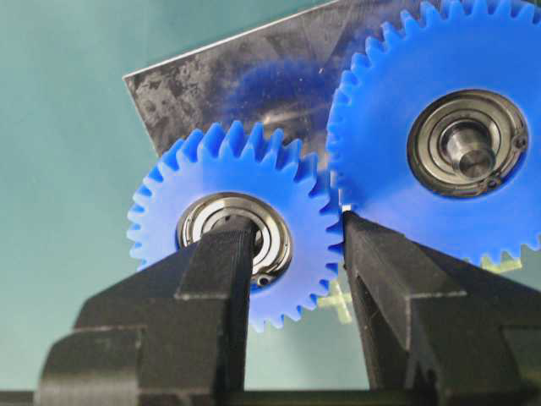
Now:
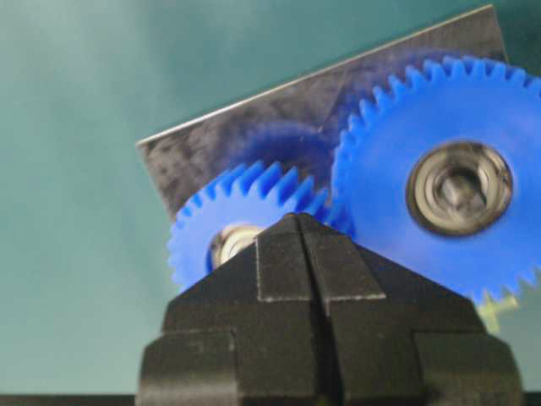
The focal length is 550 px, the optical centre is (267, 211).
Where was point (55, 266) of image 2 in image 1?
[43, 202]
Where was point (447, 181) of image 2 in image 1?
[454, 135]
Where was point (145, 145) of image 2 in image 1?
[132, 80]
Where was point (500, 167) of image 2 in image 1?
[516, 122]
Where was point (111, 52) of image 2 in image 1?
out of view
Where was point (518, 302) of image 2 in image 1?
[523, 264]
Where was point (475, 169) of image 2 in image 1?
[487, 123]
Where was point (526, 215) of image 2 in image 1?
[540, 178]
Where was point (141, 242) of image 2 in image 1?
[131, 182]
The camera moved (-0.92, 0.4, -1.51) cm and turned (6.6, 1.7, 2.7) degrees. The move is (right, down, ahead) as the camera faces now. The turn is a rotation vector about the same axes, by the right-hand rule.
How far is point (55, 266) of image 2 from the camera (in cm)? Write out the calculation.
In image 1: (43, 202)
Lens distortion: small
Corrected for the turn = (43, 202) rotated by (-6.6, -1.7, -2.7) degrees = (24, 277)
Disparity in x = 24 - 55 = -31 px
Pixels from centre = 24 - 267 = -243 px
Depth = (focal length · move right - pixels from centre · move ahead) / disparity = (550 · (-0.92) - (-243) · (-1.51)) / (-31) = (-506 - 366.93) / (-31) = -872.93 / (-31) = 28.2 cm
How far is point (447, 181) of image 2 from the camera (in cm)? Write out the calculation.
In image 1: (454, 135)
Lens distortion: small
Corrected for the turn = (454, 135) rotated by (-6.6, -1.7, -2.7) degrees = (432, 191)
Disparity in x = 432 - 447 = -15 px
Pixels from centre = 432 - 267 = 165 px
Depth = (focal length · move right - pixels from centre · move ahead) / disparity = (550 · (-0.92) - 165 · (-1.51)) / (-15) = (-506 - (-249.15)) / (-15) = -256.85 / (-15) = 17.1 cm
